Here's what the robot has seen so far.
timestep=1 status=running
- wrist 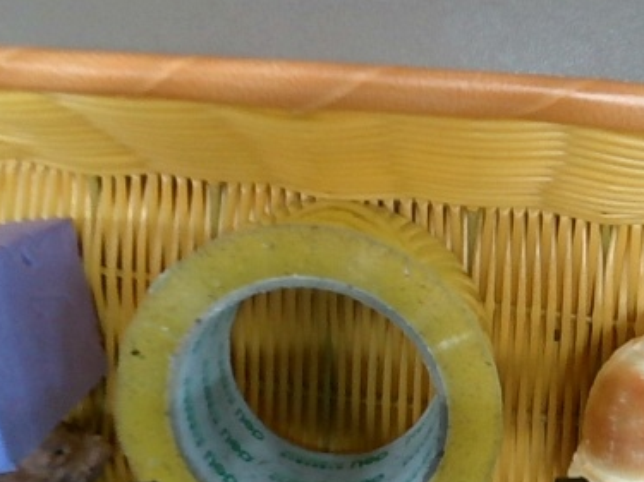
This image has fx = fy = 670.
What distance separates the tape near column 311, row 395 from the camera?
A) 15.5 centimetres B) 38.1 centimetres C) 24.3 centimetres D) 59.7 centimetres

C

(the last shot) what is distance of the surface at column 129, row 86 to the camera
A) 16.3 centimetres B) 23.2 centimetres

A

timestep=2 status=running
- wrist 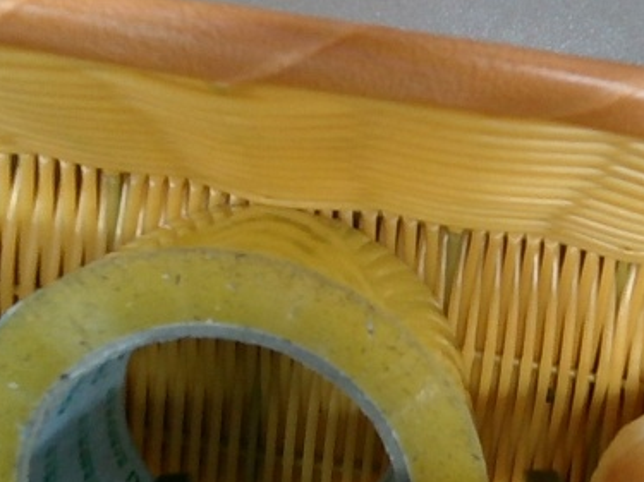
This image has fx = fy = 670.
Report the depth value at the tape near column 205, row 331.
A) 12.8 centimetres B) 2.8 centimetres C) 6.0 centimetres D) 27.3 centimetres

A

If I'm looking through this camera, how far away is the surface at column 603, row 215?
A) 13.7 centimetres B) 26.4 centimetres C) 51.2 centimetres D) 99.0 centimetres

A

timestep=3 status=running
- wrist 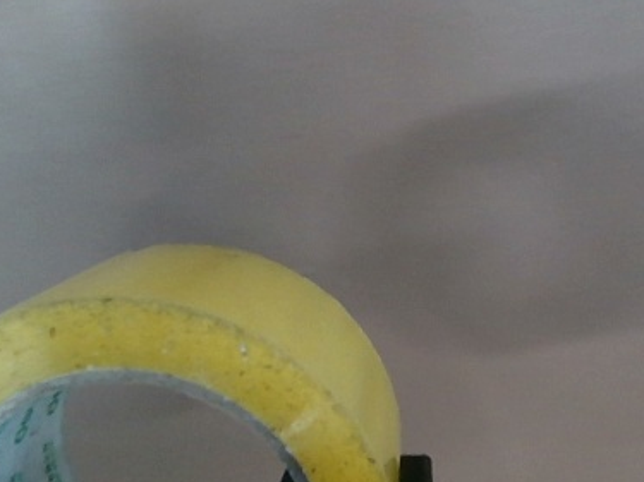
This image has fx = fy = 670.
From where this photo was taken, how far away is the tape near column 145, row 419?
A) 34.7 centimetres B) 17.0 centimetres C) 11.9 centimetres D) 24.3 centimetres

A

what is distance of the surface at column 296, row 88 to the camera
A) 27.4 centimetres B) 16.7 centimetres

A

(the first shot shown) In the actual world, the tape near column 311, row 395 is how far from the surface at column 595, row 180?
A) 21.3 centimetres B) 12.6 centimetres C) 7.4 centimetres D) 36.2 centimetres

B

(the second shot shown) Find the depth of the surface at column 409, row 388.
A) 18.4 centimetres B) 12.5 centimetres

B

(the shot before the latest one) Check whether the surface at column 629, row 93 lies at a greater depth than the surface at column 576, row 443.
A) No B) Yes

A

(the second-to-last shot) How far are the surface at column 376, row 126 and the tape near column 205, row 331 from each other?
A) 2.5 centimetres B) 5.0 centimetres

B

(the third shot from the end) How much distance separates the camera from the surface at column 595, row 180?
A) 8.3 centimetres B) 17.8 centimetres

B

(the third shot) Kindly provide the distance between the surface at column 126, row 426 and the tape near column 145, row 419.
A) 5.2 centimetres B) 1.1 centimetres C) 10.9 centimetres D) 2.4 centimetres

B

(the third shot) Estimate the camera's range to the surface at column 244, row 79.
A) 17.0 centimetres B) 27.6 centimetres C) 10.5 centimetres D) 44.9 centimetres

B

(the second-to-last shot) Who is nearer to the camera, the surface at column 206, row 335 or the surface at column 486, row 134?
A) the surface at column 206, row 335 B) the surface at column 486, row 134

B

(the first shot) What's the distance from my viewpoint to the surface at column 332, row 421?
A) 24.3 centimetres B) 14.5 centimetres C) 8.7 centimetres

A

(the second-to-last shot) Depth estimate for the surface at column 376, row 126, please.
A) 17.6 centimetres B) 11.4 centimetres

B

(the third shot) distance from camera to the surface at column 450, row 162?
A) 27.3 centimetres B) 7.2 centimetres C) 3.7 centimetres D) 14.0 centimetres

A

